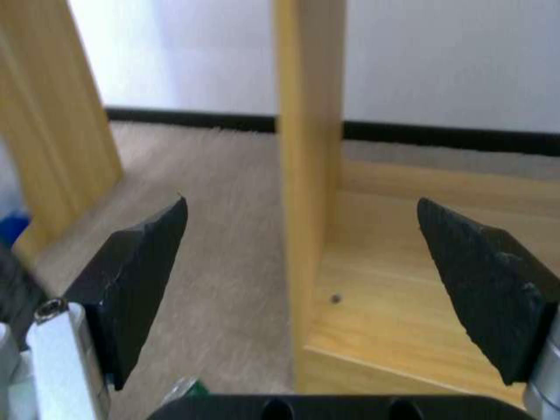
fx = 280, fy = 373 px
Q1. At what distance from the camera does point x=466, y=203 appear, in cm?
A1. That's 55.5cm.

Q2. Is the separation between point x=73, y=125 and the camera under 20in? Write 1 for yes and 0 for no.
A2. 0

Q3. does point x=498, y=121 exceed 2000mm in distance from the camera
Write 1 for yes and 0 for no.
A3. 0

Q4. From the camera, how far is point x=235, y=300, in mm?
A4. Approximately 650mm.

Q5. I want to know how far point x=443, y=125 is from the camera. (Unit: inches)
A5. Maybe 34.0in.

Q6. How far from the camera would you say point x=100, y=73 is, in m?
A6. It's roughly 1.204m from the lens.

